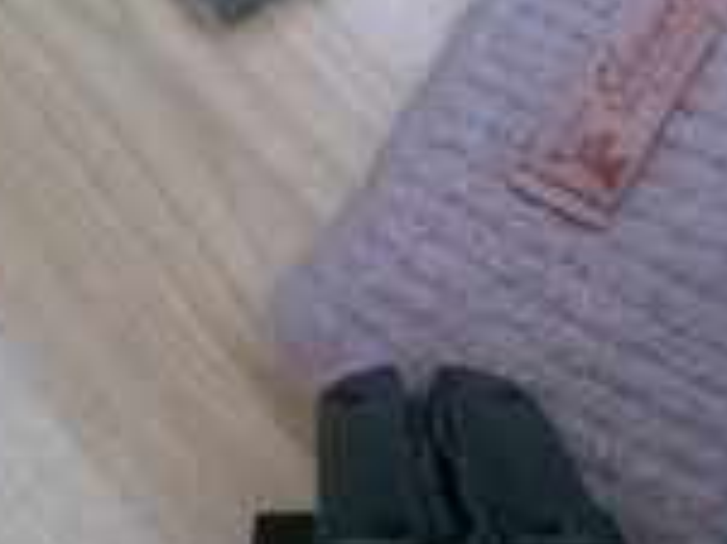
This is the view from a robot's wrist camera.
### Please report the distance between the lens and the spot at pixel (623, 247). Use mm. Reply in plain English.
Estimated at 123 mm.

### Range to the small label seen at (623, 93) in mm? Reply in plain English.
Estimated at 131 mm.

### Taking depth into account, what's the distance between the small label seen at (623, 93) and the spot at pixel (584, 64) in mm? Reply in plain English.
The distance is about 6 mm.

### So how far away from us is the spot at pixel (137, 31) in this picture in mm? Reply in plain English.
I'd estimate 138 mm.

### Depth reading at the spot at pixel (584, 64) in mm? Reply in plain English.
Roughly 133 mm.

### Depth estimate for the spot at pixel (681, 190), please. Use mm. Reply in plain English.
Estimated at 125 mm.

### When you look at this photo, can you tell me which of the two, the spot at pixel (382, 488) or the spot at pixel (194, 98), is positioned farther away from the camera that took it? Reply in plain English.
The spot at pixel (194, 98) is more distant.

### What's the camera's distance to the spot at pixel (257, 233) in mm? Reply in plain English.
I'd estimate 127 mm.

